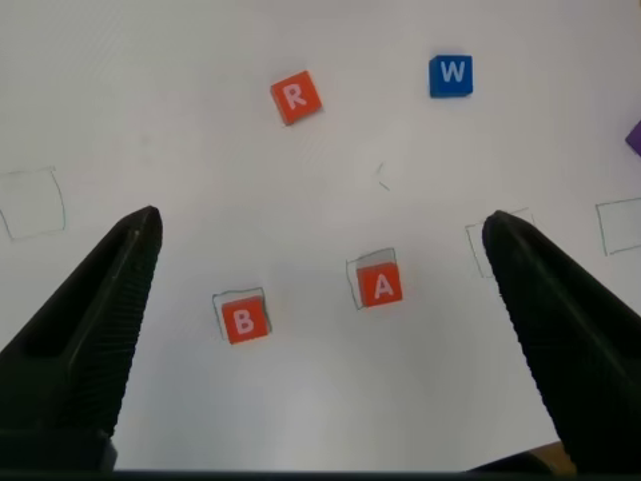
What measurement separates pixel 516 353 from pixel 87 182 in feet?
1.24

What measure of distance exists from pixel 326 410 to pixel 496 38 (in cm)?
33.9

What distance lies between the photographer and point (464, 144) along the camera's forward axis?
1.207 ft

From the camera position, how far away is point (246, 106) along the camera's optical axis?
332mm

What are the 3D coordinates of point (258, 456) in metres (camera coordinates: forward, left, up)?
(0.345, 0.051, -0.174)

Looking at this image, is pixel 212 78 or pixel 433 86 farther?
pixel 433 86

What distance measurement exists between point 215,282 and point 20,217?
15.3 centimetres

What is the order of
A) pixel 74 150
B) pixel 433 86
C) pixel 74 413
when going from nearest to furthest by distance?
pixel 74 413 → pixel 74 150 → pixel 433 86

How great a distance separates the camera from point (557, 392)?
3.63 inches

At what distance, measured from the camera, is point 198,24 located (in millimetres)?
322

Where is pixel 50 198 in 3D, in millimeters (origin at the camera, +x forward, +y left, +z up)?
(307, 203, 32)

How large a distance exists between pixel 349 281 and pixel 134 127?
20.6 cm

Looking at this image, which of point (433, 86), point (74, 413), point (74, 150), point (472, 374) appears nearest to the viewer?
point (74, 413)

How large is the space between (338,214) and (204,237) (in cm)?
10.7

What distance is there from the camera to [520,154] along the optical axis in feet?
1.24

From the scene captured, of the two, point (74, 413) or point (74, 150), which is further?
point (74, 150)

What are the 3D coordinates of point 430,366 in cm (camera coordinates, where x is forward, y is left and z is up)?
(37.0, -9.2, -10.6)

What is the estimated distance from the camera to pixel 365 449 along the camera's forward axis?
362 millimetres

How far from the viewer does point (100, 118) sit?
311mm

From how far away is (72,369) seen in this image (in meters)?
0.07

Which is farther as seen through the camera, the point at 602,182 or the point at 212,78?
the point at 602,182

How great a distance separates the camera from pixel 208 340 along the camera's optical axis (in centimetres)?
33.4

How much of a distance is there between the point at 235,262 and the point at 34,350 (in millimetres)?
262
